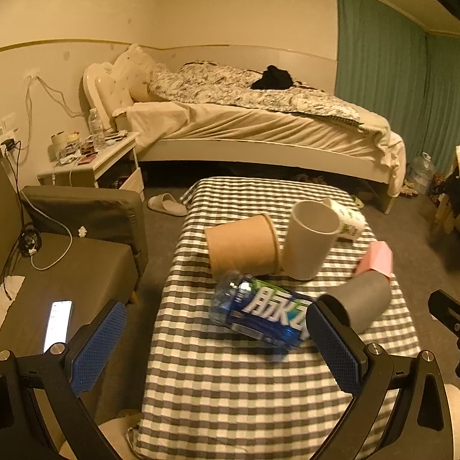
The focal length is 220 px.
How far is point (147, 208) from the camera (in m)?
1.304
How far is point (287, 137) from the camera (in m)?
1.117
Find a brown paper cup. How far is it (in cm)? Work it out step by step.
Pixel: (246, 245)
Endpoints: (209, 254), (278, 242)
Apparent span = √((278 - 209)² + (254 - 242)²) = 70 px
Actual span ≈ 8.7 cm
Distance from the camera = focal length × actual span / apparent span = 220 × 8.7 / 70 = 27.3 cm
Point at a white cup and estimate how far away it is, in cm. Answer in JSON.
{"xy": [316, 223], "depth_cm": 29.4}
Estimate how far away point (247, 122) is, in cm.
109.6
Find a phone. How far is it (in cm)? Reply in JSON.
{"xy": [59, 318], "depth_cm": 44.0}
